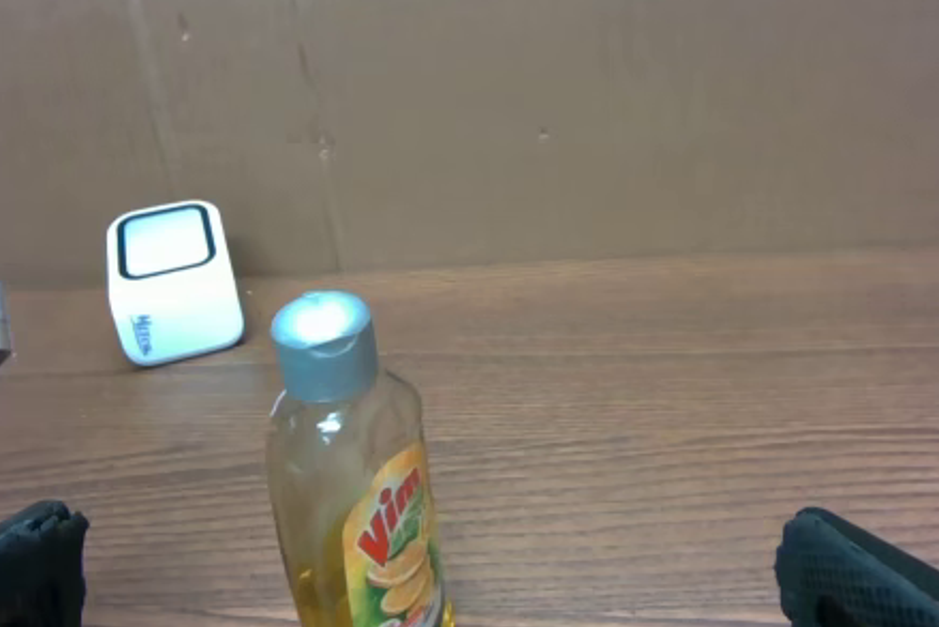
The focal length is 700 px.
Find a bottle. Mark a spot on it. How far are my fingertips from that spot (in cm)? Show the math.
Where the fingertips would meet: pixel (448, 541), depth ≈ 9.5 cm
Bottle: pixel (353, 503), depth ≈ 22.0 cm
Ahead = object depth - fingertip depth = 22.0 - 9.5 = 12.5 cm
Right of the fingertips ≈ -3.0 cm
Down from the fingertips ≈ 3.4 cm
Distance = √(ahead² + right² + down²) = √(12.5² + (-3.0)² + 3.4²) = 13.3 cm
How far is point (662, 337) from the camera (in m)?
0.497
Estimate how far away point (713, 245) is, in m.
0.618
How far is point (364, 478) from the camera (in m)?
0.219
